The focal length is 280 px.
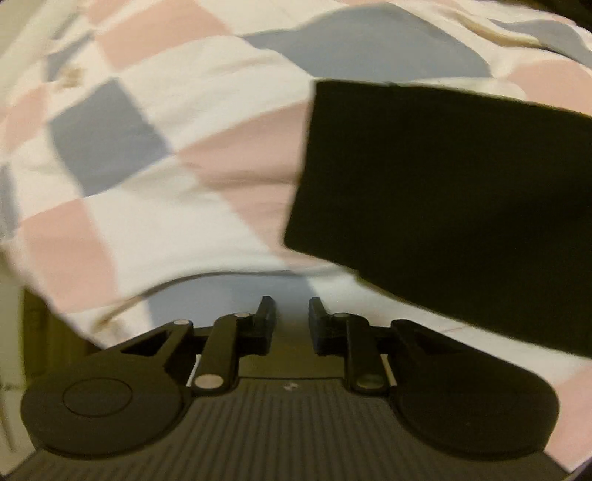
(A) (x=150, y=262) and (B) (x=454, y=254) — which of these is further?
(A) (x=150, y=262)

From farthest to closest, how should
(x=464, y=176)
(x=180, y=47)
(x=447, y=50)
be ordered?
(x=180, y=47) > (x=447, y=50) > (x=464, y=176)

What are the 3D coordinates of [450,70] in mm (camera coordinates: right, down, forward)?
(130, -136, 167)

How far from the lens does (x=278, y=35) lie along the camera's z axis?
212 mm

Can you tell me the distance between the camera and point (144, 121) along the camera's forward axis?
20.6 centimetres

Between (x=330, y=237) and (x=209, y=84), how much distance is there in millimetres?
165

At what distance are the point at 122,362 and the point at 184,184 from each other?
0.17m

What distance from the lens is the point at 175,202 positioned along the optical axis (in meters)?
0.20

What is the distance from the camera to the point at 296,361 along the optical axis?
0.521 ft

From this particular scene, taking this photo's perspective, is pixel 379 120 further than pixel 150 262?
No

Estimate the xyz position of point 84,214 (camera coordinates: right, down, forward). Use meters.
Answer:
(-0.191, -0.021, 0.203)

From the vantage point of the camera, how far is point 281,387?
60mm

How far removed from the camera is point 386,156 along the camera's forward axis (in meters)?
0.16

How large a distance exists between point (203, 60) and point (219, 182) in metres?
0.13

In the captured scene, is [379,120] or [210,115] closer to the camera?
[379,120]

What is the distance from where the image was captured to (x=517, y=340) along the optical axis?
0.409 ft

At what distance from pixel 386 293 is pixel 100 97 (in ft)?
1.01

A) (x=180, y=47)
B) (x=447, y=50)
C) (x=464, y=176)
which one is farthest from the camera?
(x=180, y=47)

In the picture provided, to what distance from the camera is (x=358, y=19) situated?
199 mm

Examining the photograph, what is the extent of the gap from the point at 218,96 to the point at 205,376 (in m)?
0.21

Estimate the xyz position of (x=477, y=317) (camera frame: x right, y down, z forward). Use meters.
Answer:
(0.113, 0.049, 0.135)

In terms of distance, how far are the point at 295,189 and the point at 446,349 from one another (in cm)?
13.5

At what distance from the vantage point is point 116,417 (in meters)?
0.04
